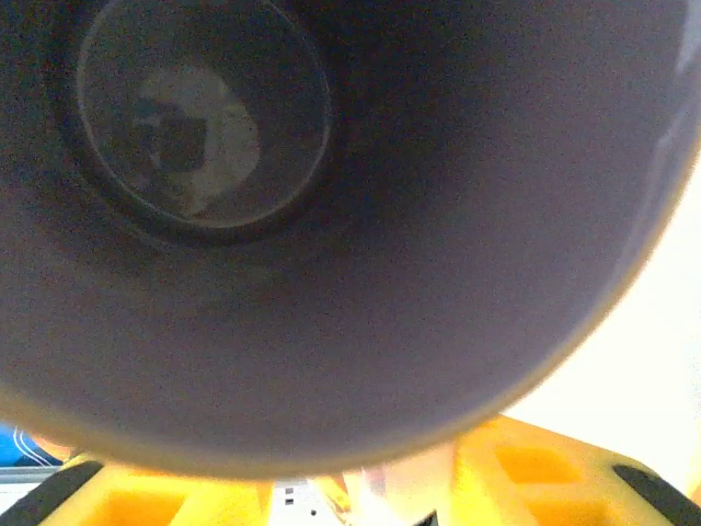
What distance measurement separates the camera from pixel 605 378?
326 millimetres

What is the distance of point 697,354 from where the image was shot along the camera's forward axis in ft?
0.853

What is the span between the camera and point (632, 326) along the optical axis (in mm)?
307

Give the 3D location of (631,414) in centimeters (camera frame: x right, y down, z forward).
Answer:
(20.0, 10.7, 30.1)

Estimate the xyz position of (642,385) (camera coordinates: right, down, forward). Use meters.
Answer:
(0.204, 0.085, 0.295)

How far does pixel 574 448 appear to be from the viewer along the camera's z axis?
6.8cm

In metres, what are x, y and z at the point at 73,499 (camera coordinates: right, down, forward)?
(-0.035, 0.030, 0.055)

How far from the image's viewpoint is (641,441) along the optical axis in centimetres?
29.2

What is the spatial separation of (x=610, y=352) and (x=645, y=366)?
0.031 metres

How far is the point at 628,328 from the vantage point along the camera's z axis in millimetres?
310

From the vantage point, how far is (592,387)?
0.338 metres

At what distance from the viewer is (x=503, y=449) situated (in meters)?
0.070

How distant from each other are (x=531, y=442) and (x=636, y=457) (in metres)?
0.299

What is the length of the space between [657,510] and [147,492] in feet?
0.217

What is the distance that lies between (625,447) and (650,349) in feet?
0.244

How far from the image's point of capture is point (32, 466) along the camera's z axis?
72.9 cm

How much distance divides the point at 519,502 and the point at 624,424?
31.7cm
